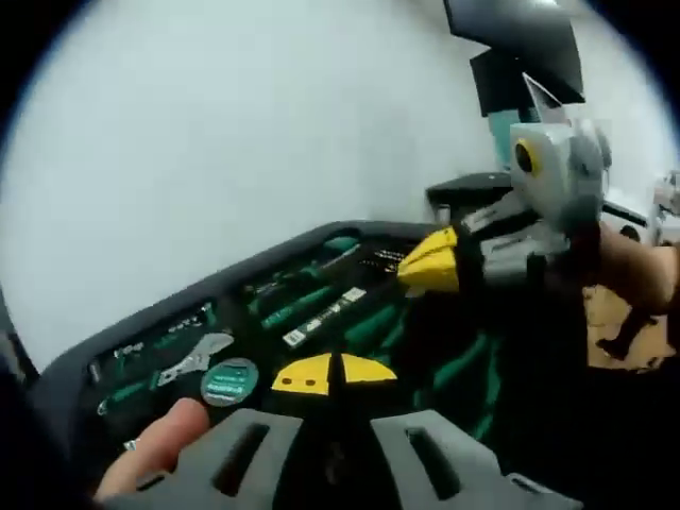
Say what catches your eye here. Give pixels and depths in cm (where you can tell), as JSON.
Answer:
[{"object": "round green tape", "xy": [230, 378], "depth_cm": 14.2}, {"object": "black toolbox", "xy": [129, 345]}, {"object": "bright steel wrench", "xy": [194, 355], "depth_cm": 17.2}]

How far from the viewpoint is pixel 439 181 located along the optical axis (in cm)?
126.6

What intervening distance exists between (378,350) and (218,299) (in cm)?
24.1

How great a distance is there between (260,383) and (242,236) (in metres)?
0.500

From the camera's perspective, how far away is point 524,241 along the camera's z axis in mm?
115

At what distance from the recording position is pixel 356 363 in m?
0.092

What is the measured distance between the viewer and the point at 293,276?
32.6cm

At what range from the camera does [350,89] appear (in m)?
0.721

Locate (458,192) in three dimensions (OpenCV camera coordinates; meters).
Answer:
(0.604, -0.325, 1.049)

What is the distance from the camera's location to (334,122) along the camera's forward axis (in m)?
0.706

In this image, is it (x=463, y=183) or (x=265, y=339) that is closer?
(x=265, y=339)

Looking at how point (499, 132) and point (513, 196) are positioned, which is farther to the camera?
point (499, 132)

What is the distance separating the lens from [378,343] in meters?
0.168

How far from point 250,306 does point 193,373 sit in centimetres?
12.2

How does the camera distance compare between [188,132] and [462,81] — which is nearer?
[188,132]

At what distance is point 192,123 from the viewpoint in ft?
1.334

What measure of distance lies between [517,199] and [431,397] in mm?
167

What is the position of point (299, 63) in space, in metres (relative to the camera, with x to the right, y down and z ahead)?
(-0.157, -0.668, 0.563)
